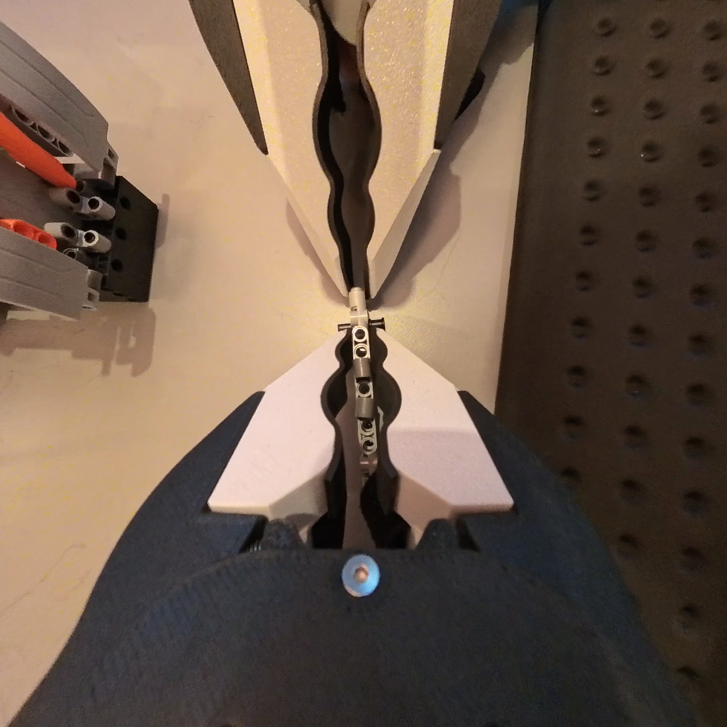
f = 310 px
The distance between the lens and the light grey cross connector at 361,320 is 138 millimeters.
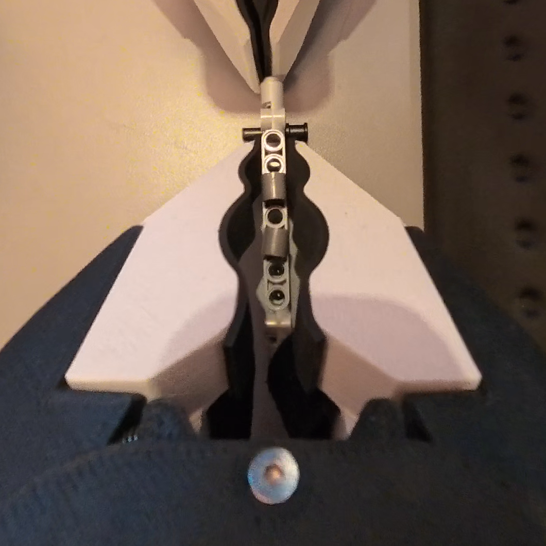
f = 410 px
The distance between the lens and the long light grey beam at 277,284 is 125 millimeters.
